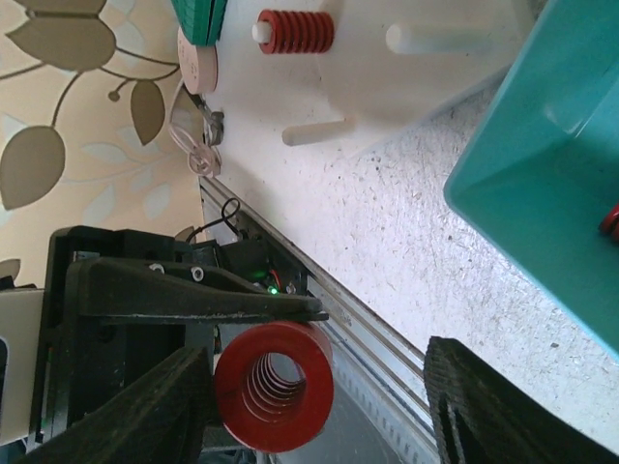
For the fingertips to meet the red spring seen at (300, 31), what sideways, vertical and forward/back shift is required? Round it. Spell it out.
left by one centimetre, up by eight centimetres and forward by twenty-four centimetres
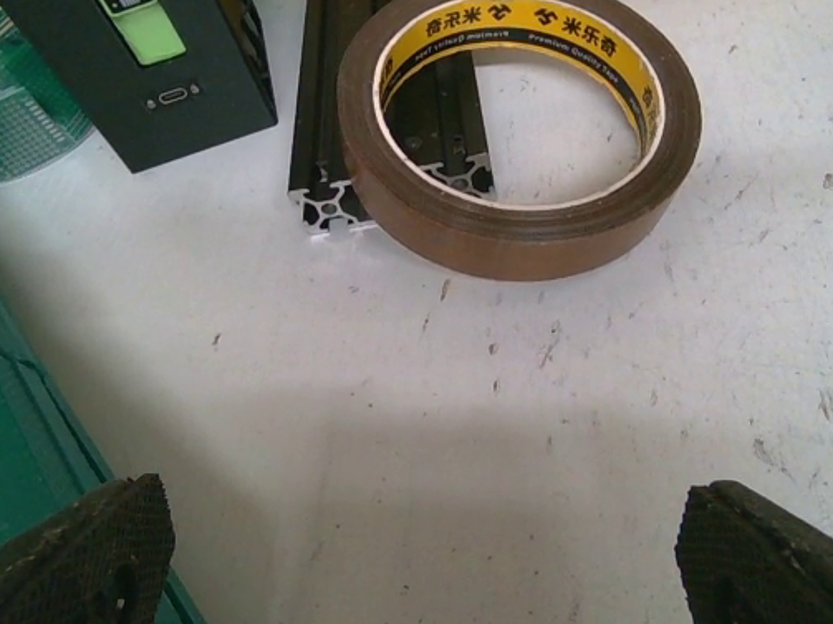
For the fingertips to meet the brown tape roll seen at (568, 20), what sideways, vertical and forward/back shift is required? Round it. Spell it out.
right by four centimetres, up by six centimetres and forward by fourteen centimetres
